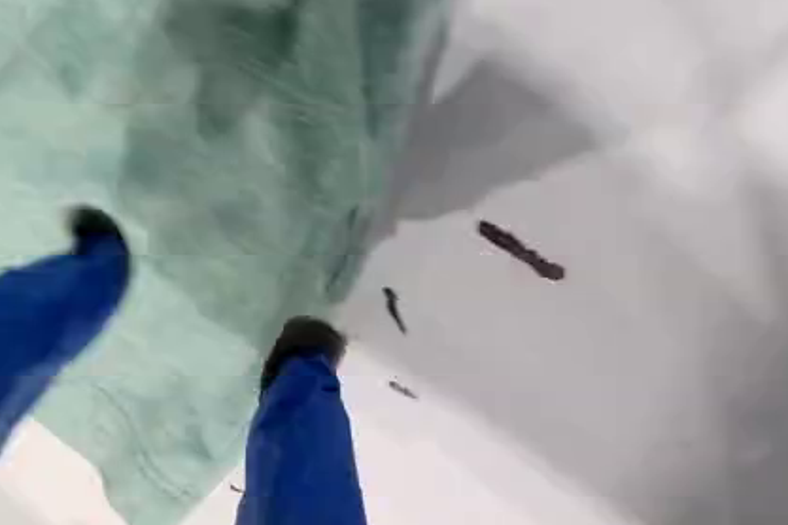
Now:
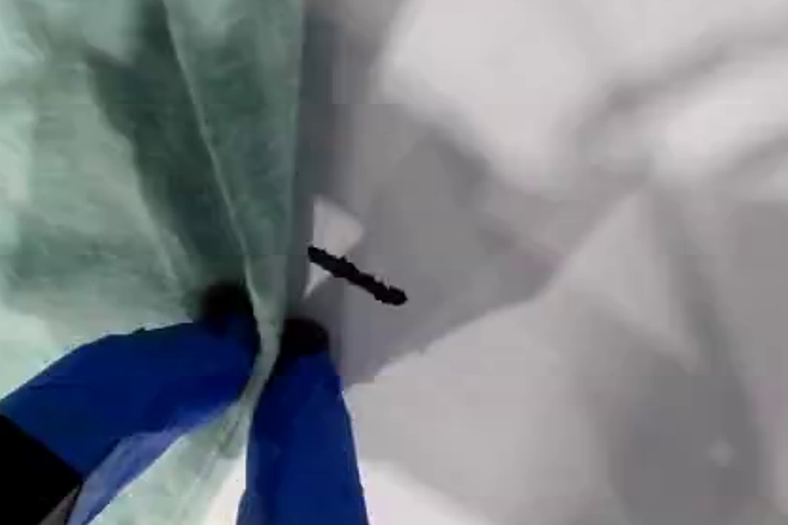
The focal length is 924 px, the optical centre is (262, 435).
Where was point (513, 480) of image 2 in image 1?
[625, 454]
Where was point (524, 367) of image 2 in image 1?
[652, 347]
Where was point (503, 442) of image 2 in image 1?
[621, 417]
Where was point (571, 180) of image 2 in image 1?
[727, 175]
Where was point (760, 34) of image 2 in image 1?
out of view
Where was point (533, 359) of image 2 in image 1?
[663, 341]
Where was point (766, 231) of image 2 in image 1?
out of view
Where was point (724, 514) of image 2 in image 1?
out of view
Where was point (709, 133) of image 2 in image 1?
out of view
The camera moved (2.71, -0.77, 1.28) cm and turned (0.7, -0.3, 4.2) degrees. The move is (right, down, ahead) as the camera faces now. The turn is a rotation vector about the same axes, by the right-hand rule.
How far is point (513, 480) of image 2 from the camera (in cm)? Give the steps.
Same point in image 1: (625, 454)
Lens distortion: small
Without the rotation = (625, 454) rotated by (-0.7, 0.3, -4.2) degrees = (631, 438)
Disparity in x = 631 - 513 = 118 px
Pixels from centre = 631 - 262 = 369 px
Depth = (focal length · move right - pixels from centre · move ahead) / disparity = (924 · 2.71 - 369 · 1.28) / 118 = (2504.04 - 472.32) / 118 = 2031.72 / 118 = 17.2 cm
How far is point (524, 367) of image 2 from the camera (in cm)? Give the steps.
Same point in image 1: (652, 347)
Lens distortion: small
Without the rotation = (652, 347) rotated by (-0.7, 0.3, -4.2) degrees = (650, 330)
Disparity in x = 650 - 524 = 126 px
Pixels from centre = 650 - 262 = 388 px
Depth = (focal length · move right - pixels from centre · move ahead) / disparity = (924 · 2.71 - 388 · 1.28) / 126 = (2504.04 - 496.64) / 126 = 2007.4 / 126 = 15.9 cm
